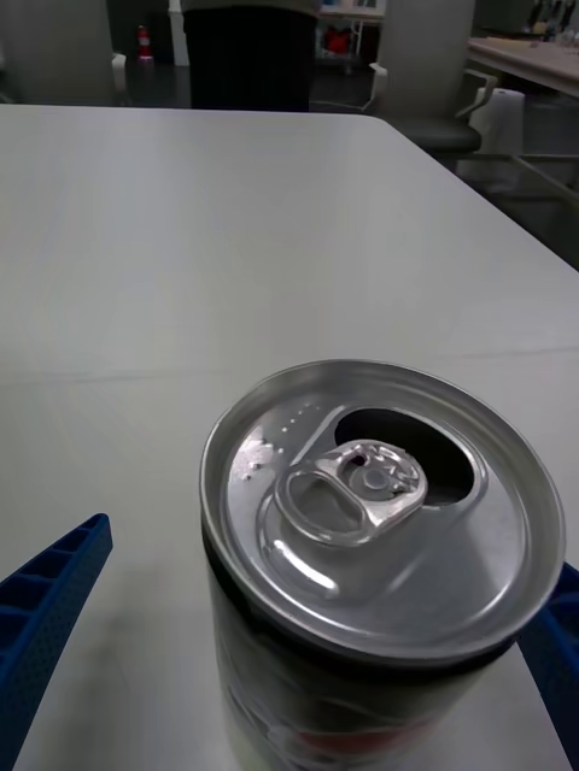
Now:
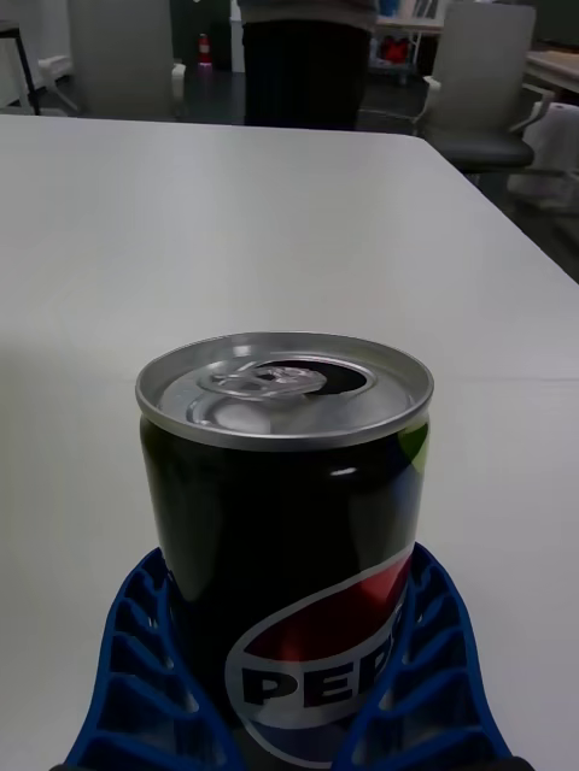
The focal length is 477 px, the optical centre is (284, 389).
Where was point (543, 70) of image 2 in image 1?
[484, 56]
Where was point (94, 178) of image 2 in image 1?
[34, 167]
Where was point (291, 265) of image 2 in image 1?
[259, 249]
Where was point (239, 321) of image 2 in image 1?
[208, 310]
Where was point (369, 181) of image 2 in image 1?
[331, 161]
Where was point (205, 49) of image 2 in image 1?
[145, 42]
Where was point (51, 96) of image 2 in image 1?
out of view
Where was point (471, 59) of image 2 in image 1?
[414, 46]
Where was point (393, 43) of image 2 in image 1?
[336, 34]
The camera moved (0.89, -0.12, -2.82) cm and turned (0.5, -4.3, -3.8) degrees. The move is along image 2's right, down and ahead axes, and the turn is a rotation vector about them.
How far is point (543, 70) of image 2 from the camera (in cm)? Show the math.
Same point in image 1: (484, 56)
Lens distortion: too large to triangulate
Depth ≈ 206.6 cm
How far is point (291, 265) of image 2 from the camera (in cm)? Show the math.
Same point in image 1: (259, 249)
Lens distortion: small
Without the rotation = (259, 249) rotated by (-0.5, 4.3, 3.8) degrees = (304, 253)
Parallax in x = 304 − 291 = 13 px
Pixels from centre = 304 − 284 = 20 px
Depth = (focal length × move right − pixels from centre × move ahead) / parallax = (477 × 0.89 − 20 × (-2.82)) / 13 = (424.53 − (-56.4)) / 13 = 480.93 / 13 = 37.0 cm
